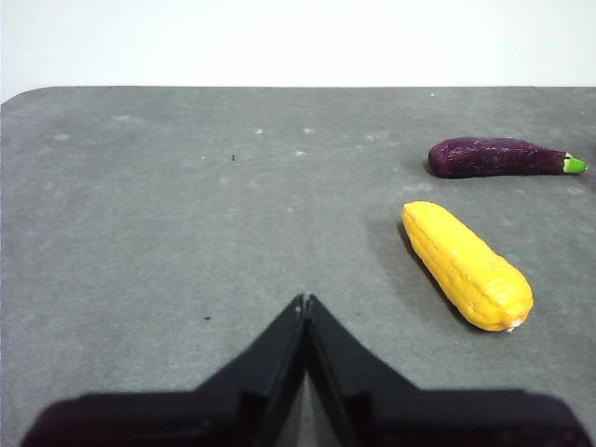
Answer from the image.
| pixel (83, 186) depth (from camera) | 41.5 centimeters. |
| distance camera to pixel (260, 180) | 43.6 centimeters. |
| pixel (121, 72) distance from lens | 67.7 centimeters. |
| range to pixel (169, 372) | 24.0 centimeters. |
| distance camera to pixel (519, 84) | 74.6 centimeters. |
